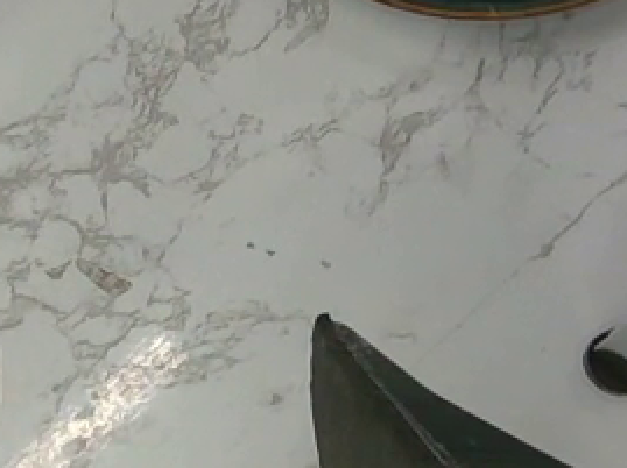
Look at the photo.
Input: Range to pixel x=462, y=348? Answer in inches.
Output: 14.2 in
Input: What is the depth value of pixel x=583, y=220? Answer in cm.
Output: 37.1 cm
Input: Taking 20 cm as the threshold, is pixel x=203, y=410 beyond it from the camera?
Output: Yes
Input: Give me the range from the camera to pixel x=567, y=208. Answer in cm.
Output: 37.3 cm
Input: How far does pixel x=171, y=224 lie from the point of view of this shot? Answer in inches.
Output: 15.1 in
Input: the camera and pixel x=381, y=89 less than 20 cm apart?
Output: No
